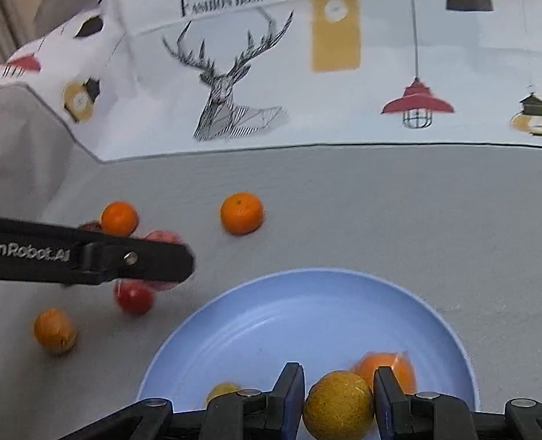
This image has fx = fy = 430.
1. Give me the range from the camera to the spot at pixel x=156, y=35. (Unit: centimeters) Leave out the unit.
60.0
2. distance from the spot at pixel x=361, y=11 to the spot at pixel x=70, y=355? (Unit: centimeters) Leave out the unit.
49.5
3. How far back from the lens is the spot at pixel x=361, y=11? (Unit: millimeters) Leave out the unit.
496
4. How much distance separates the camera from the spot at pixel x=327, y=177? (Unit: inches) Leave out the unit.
16.6
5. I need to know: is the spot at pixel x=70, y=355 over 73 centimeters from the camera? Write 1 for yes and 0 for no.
0
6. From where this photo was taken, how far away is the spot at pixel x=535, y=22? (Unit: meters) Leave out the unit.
0.414
